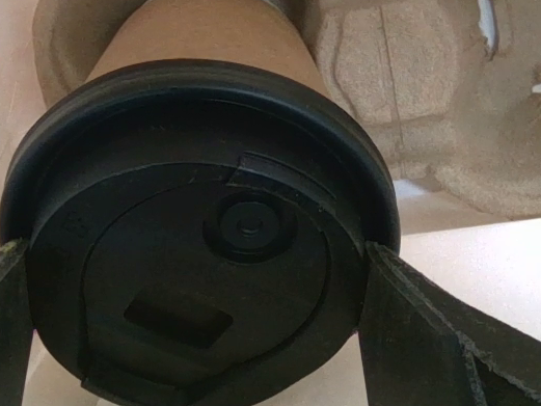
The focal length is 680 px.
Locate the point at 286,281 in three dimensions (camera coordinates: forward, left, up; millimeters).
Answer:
(140, -3, -16)

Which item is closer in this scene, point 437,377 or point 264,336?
point 437,377

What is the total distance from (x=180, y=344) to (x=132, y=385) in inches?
0.65

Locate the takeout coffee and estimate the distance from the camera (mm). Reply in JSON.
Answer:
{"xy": [200, 249], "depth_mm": 134}

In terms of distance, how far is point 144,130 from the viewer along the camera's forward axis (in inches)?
5.01

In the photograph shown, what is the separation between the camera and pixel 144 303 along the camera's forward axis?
141 millimetres

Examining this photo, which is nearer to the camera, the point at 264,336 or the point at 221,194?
the point at 221,194

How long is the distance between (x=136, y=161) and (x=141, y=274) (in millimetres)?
27

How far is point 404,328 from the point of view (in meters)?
0.12

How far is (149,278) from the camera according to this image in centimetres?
13.8

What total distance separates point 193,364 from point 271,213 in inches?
1.78

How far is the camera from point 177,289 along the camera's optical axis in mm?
140

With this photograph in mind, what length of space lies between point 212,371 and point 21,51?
0.542ft

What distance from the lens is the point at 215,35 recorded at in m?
0.15

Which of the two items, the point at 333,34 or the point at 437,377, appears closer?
the point at 437,377

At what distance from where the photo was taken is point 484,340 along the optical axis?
0.314 feet

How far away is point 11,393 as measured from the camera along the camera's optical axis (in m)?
0.12

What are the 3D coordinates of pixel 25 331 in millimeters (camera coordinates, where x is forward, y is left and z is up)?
(130, 49, -26)
